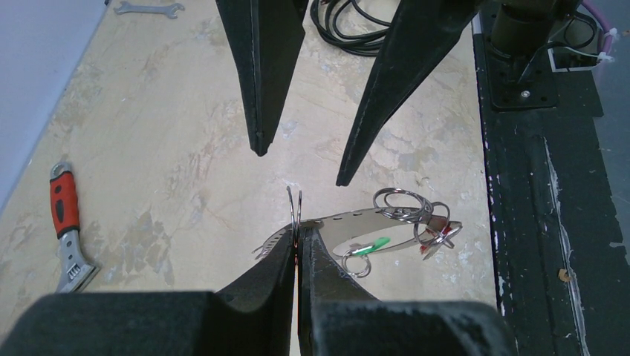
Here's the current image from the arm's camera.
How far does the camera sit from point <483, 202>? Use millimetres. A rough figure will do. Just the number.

352

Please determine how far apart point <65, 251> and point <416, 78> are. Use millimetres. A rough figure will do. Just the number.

521

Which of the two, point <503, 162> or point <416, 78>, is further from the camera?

point <503, 162>

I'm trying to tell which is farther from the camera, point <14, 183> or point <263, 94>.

point <14, 183>

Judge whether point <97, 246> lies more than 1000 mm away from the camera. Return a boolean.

False

